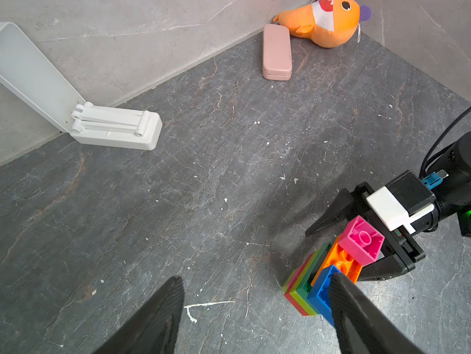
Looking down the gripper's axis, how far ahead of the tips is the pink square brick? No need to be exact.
About 9 cm
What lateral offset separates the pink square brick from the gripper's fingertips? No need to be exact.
10 cm right
